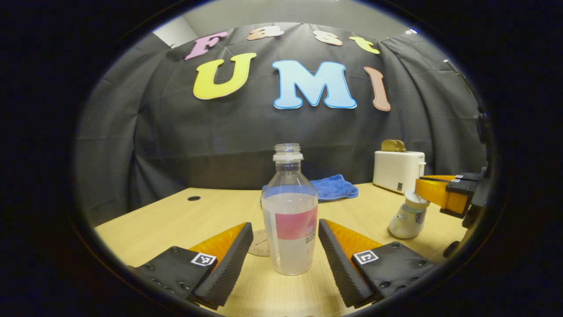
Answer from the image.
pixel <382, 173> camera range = 19 in
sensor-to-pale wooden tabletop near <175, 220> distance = 12 in
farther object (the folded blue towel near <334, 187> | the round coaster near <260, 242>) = The folded blue towel
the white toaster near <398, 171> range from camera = 16 in
